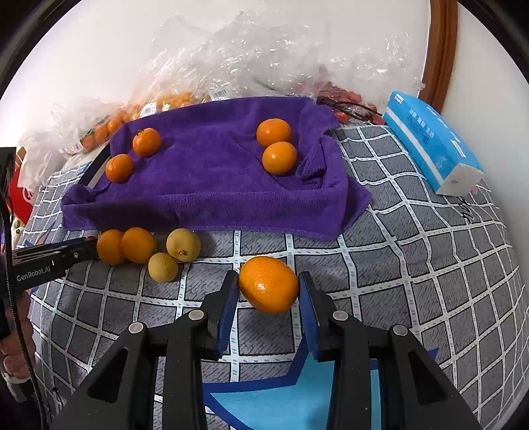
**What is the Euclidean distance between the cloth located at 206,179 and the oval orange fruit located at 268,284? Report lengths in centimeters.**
14.4

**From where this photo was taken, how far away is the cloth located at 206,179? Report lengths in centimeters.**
20.3

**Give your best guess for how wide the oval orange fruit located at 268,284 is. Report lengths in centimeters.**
3.4

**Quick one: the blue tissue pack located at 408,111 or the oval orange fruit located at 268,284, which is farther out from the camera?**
blue tissue pack

